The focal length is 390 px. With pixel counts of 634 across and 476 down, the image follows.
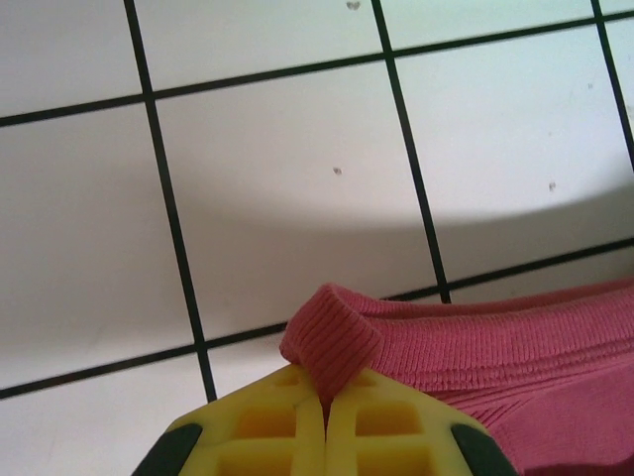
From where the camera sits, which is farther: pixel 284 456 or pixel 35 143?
pixel 35 143

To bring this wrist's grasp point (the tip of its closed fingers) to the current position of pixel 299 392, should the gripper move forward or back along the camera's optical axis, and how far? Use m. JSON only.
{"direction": "back", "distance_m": 0.018}

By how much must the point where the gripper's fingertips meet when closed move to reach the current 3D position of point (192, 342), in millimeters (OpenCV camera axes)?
(-49, 5, 57)

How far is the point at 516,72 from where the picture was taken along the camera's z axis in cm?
16.9

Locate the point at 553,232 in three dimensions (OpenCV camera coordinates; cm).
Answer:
(10.2, -0.3, 16.7)

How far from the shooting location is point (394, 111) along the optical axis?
0.163 m

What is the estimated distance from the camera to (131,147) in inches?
6.00

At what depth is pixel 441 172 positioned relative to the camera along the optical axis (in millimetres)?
164

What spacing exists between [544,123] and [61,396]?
225 millimetres

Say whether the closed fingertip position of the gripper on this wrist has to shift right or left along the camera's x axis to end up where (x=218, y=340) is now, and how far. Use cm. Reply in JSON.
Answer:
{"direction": "left", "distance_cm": 3.9}

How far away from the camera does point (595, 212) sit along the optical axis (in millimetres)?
169

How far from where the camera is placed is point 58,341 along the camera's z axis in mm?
146

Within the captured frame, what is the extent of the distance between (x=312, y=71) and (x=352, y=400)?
0.436 feet

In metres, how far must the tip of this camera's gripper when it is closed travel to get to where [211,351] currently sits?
0.071

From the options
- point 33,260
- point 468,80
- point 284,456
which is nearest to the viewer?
point 284,456

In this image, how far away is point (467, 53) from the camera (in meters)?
0.168

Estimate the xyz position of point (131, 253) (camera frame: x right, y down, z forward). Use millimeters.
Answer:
(-71, 5, 150)

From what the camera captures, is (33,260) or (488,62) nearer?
(33,260)

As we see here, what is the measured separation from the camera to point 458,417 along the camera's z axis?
0.219ft

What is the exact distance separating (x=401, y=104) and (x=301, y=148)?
1.83 inches

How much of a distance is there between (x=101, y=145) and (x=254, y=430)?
0.129 meters

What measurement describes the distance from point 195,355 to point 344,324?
88 millimetres

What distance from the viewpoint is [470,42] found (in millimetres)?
168

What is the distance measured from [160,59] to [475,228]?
0.478 ft

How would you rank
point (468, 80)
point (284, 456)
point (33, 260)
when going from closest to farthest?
point (284, 456), point (33, 260), point (468, 80)

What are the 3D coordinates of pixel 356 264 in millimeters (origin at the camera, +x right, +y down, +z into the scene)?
(16, 10, 158)
